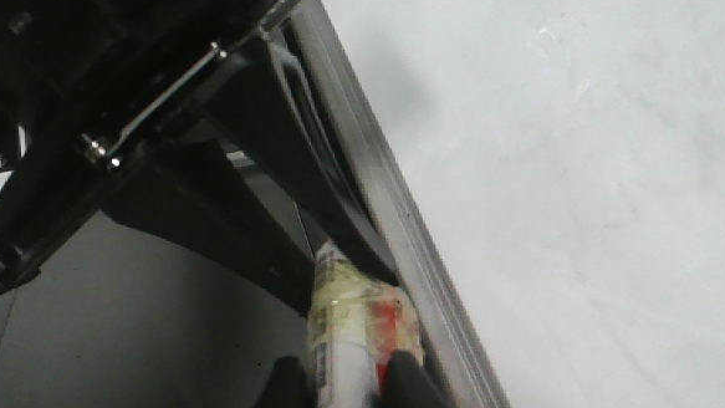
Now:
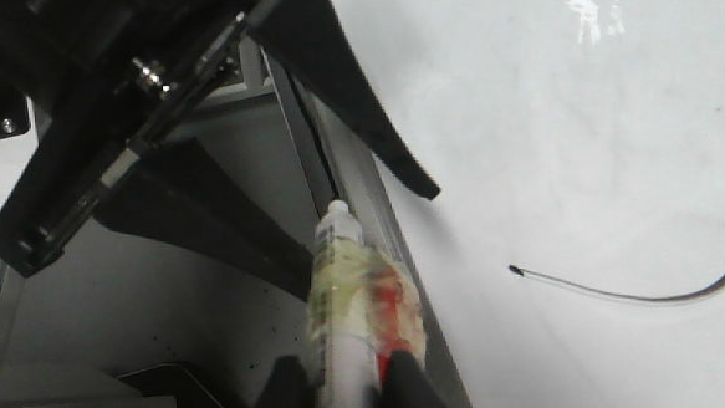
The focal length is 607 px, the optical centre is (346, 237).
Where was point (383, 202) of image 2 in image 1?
[420, 228]
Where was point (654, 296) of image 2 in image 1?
out of view
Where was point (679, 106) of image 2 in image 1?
out of view
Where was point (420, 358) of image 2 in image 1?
moved
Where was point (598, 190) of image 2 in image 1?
[690, 197]
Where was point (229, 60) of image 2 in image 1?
moved
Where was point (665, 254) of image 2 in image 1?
out of view
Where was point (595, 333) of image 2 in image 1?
[698, 367]
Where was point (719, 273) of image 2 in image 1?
out of view
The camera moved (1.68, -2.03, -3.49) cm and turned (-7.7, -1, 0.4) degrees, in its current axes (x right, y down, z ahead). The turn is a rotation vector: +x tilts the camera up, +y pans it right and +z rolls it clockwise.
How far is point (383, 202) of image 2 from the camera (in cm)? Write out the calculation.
Same point in image 1: (420, 228)
Lens distortion: small
With the camera's turn undone = (420, 228) rotated by (7.7, 1, -0.4) degrees = (431, 145)
Disparity in y = 145 − 202 = -57 px
Pixels from centre = 145 − 237 = -92 px
Depth = (focal length × move down − pixels from centre × move ahead) / disparity = (607 × (-2.03) − (-92) × (-3.49)) / (-57) = (-1232.21 − 321.08) / (-57) = -1553.29 / (-57) = 27.3 cm
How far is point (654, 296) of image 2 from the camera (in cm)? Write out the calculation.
Same point in image 1: out of view, so can't triangulate
Depth by eye ≈ 19.6 cm
